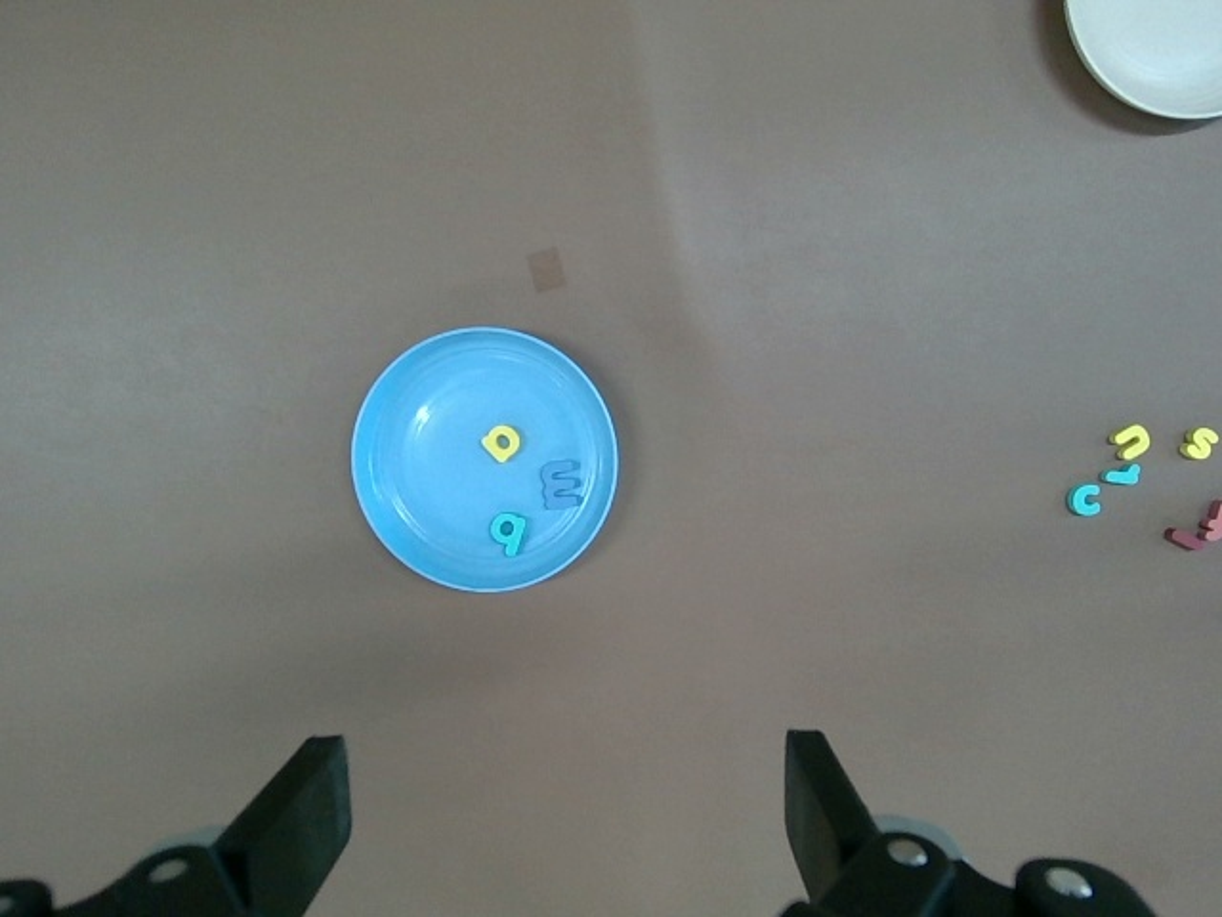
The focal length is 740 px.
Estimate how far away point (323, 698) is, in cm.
59.3
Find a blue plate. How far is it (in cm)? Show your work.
Location: (485, 457)
Edges: (352, 459), (617, 459)
Span in the image = 617 - 352 = 265 px
Physical span ≈ 19.7 cm
Distance from the camera = focal length * physical span / span in the image = 740 * 19.7 / 265 = 55.0 cm
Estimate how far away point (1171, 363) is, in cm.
57.3
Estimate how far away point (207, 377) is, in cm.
56.4
